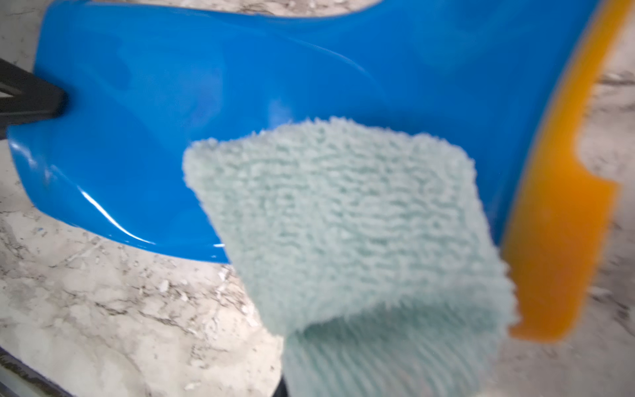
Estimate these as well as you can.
In the real scene, the spot at pixel (264, 372) and the spot at pixel (123, 12) are separated by 21 cm, point to point.
From the lens, the spot at pixel (577, 382) is about 12 cm away.
The camera sees the spot at pixel (264, 372) at a depth of 14 cm.
From the viewpoint of this photo, the spot at pixel (224, 72) is 12 cm away.
From the spot at pixel (577, 382) to the spot at pixel (224, 72) it is 24 cm.
From the lens, the spot at pixel (171, 378) is about 15 cm away.
The spot at pixel (197, 25) has a depth from the camera of 12 cm.
